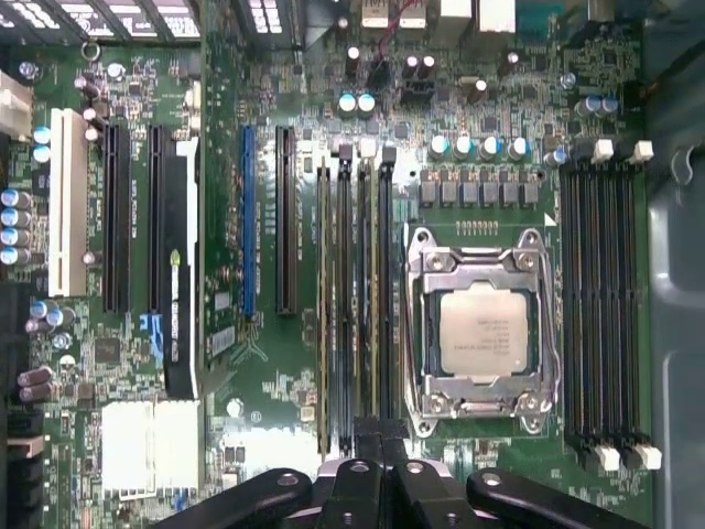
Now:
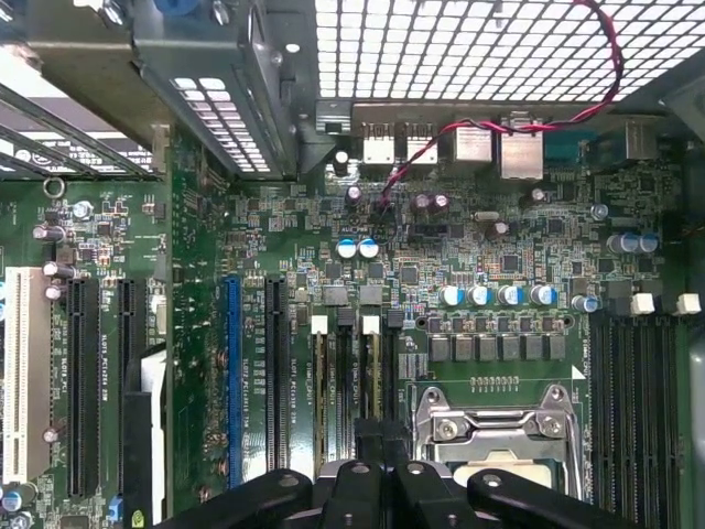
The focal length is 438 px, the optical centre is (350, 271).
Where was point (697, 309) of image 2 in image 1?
[651, 153]
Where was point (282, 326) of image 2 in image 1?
[291, 171]
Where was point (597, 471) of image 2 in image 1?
[566, 304]
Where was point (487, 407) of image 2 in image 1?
[470, 245]
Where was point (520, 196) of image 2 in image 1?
[498, 66]
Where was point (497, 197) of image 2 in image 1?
[478, 66]
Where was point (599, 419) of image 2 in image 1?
[568, 258]
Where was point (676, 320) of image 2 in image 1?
[634, 168]
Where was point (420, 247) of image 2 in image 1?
[411, 107]
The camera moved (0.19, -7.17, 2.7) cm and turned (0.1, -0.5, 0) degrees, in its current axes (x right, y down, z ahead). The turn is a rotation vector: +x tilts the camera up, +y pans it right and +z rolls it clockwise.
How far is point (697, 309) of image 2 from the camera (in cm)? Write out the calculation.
Same point in image 1: (651, 153)
Lens distortion: small
Corrected for the turn = (651, 153) rotated by (-0.1, 0.5, 0) degrees = (657, 153)
Disparity in y = 153 - 309 = -156 px
Pixels from centre = 153 - 271 = -118 px
Depth = (focal length * move down - pixels from centre * move ahead) / disparity = (438 * (-7.17) - (-118) * 2.7) / (-156) = (-3140.46 - (-318.6)) / (-156) = -2821.86 / (-156) = 18.1 cm
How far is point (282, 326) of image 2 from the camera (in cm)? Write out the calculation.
Same point in image 1: (291, 171)
Lens distortion: small
Corrected for the turn = (291, 171) rotated by (-0.1, 0.5, 0) degrees = (295, 172)
Disparity in y = 172 - 326 = -154 px
Pixels from centre = 172 - 271 = -99 px
Depth = (focal length * move down - pixels from centre * move ahead) / disparity = (438 * (-7.17) - (-99) * 2.7) / (-154) = (-3140.46 - (-267.3)) / (-154) = -2873.16 / (-154) = 18.7 cm
